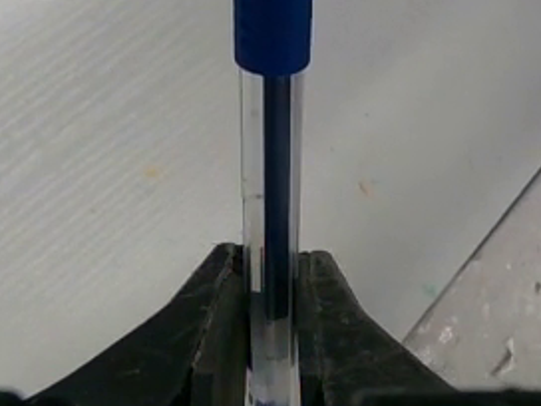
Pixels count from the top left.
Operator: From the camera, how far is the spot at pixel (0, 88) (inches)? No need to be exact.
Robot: The spot at pixel (0, 88) sits about 12 in away.
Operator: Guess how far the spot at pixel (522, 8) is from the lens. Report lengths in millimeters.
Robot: 447 mm or so.
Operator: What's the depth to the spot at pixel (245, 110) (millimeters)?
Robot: It's about 109 mm away.
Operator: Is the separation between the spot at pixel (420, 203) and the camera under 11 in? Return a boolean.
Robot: false
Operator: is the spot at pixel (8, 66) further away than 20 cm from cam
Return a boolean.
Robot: true
